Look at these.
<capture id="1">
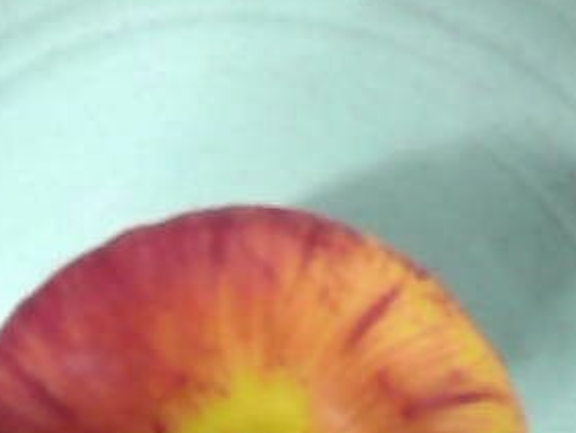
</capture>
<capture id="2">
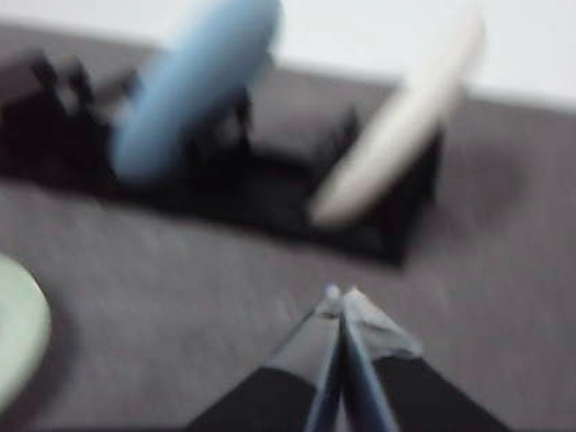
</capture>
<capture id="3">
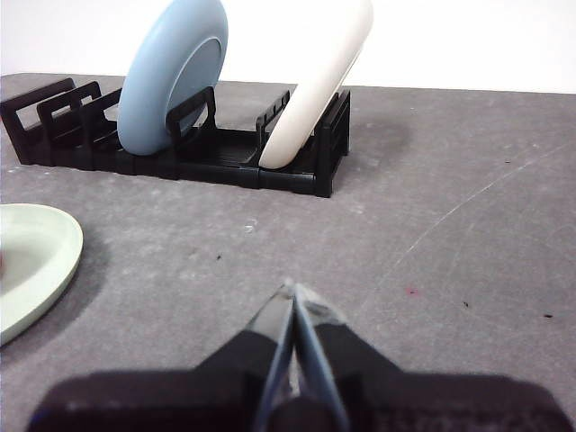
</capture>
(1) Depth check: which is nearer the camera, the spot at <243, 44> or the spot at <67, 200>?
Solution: Pretty sure it's the spot at <67, 200>.
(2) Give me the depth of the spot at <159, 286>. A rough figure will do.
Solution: Roughly 0.32 m.
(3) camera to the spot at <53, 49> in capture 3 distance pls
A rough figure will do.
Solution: Roughly 0.87 m.
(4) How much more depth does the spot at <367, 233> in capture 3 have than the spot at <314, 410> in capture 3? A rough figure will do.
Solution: Something like 0.27 m.
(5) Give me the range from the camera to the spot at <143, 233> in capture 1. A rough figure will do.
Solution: Close to 0.09 m.
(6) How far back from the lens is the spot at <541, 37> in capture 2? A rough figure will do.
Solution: That's 0.71 m.
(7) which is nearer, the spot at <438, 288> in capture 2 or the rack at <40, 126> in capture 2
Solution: The nearer one is the spot at <438, 288> in capture 2.
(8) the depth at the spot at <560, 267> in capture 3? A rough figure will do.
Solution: Approximately 0.32 m.
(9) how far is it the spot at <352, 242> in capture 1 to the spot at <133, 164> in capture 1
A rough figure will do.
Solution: It comes to 0.08 m.
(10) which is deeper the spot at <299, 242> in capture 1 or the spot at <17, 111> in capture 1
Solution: I'd go with the spot at <17, 111> in capture 1.
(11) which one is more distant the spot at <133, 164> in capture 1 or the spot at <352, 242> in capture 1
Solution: It would be the spot at <133, 164> in capture 1.
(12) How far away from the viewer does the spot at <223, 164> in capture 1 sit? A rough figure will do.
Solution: Close to 0.17 m.
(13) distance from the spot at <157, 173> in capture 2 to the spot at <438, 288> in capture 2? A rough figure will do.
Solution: 0.23 m
